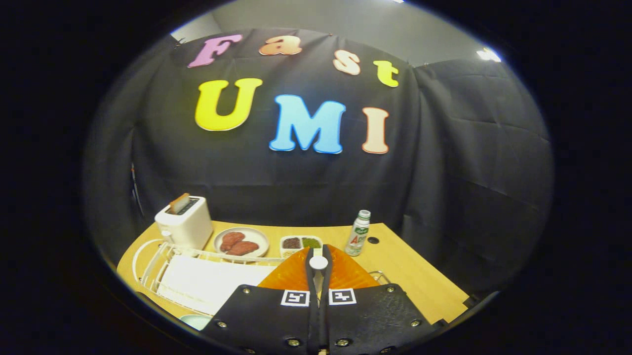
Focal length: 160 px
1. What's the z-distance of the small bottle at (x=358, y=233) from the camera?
48.6 centimetres.
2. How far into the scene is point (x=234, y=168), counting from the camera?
65.5 centimetres.
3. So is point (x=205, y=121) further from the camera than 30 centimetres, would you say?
Yes.
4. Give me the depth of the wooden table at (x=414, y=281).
36.1 centimetres.
